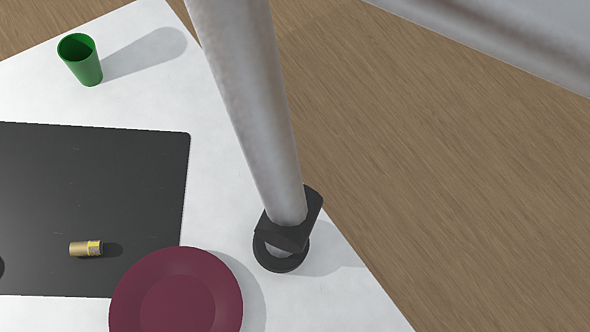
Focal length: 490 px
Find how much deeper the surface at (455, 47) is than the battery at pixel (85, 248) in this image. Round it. Subtracting the depth of the battery at pixel (85, 248) from that of the surface at (455, 47) gives 119 cm.
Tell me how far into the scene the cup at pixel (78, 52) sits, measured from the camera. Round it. The estimated depth of the cup at pixel (78, 52) from the camera is 98 cm.
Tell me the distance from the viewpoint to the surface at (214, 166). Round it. In camera coordinates, the surface at (214, 166) has a depth of 97 cm.
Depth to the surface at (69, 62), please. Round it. From the lens, the surface at (69, 62) is about 91 cm away.
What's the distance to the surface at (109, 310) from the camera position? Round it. The range from the camera to the surface at (109, 310) is 83 cm.
